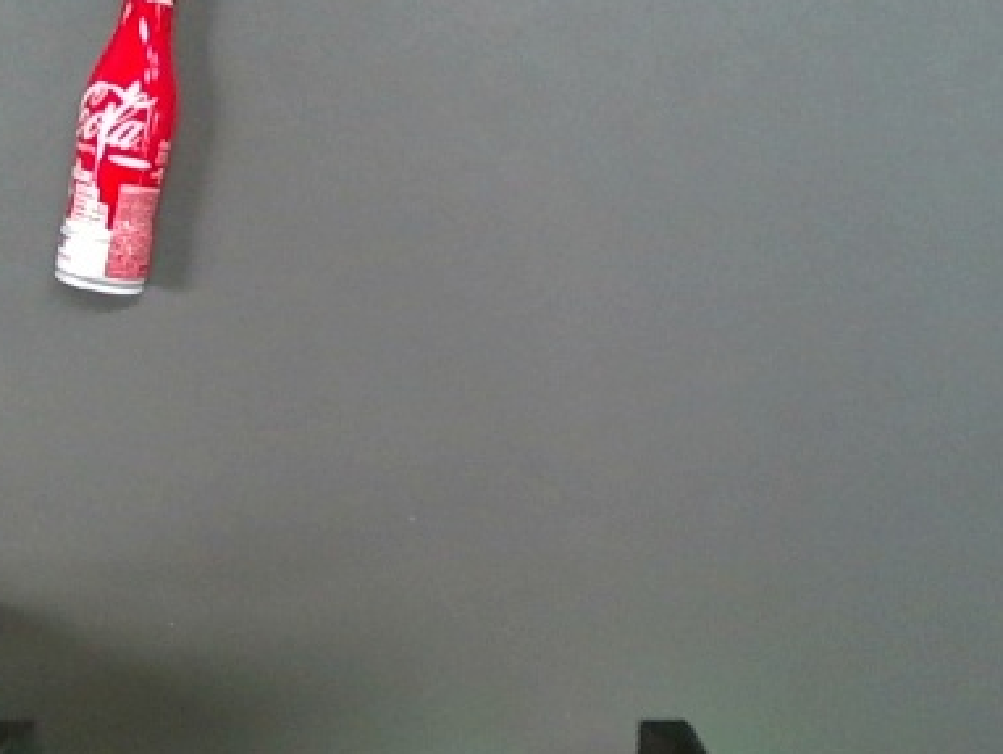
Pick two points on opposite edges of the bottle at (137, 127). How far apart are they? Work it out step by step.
Real span ~ 5.0 cm
Endpoints: (80, 117), (171, 133)
Span in the image = sqrt((171 - 80)**2 + (133 - 117)**2) = 92 px
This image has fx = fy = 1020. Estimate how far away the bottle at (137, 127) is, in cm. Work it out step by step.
Distance = focal length * real span / span in the image = 1020 * 5.0 / 92 = 55.4 cm
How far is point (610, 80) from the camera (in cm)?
59.9
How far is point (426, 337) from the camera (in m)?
0.633
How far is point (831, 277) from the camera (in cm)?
62.9
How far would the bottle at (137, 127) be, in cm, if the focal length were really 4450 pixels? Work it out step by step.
Distance = focal length * real span / span in the image = 4450 * 5.0 / 92 = 241.8 cm
